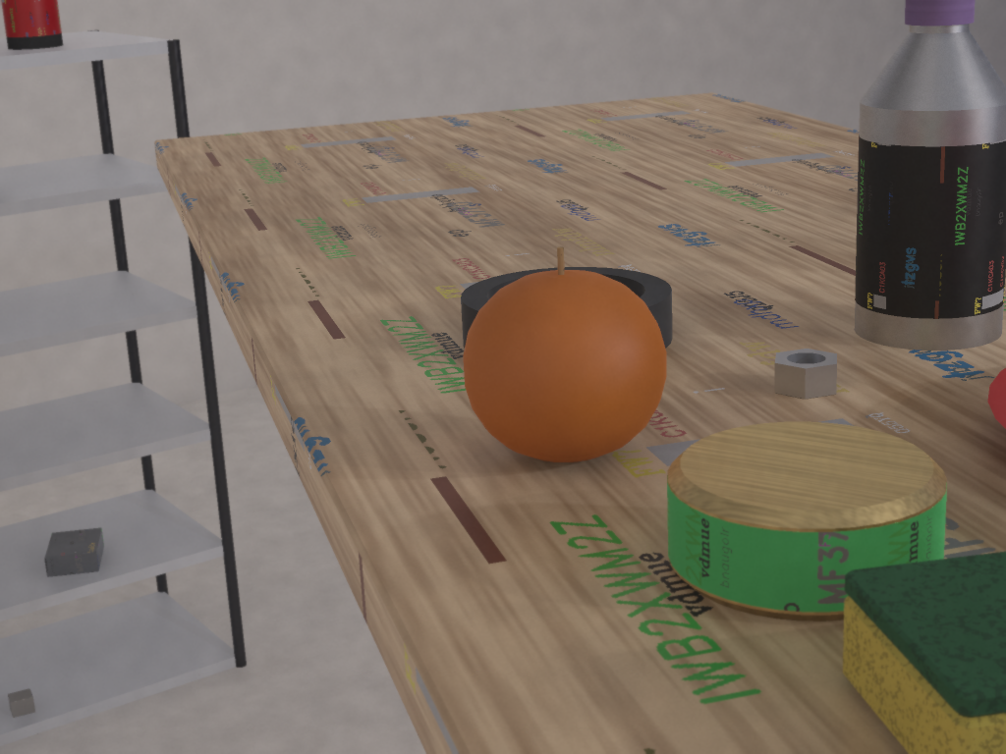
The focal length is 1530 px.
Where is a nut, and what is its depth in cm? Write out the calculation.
Pixel: (806, 373)
Endpoints: (775, 374), (836, 374)
Size in pixels = 836 - 775 = 61 px
Physical size ≈ 2.5 cm
Depth = focal length * physical size / size in pixels = 1530 * 2.5 / 61 = 62.7 cm
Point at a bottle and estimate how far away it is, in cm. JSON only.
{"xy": [932, 189], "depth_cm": 67.6}
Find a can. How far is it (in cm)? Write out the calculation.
Pixel: (799, 514)
Endpoints: (668, 521), (944, 521)
Size in pixels = 944 - 668 = 276 px
Physical size ≈ 8.2 cm
Depth = focal length * physical size / size in pixels = 1530 * 8.2 / 276 = 45.5 cm
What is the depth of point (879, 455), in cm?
47.7
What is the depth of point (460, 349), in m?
0.74
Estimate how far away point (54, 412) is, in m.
2.13
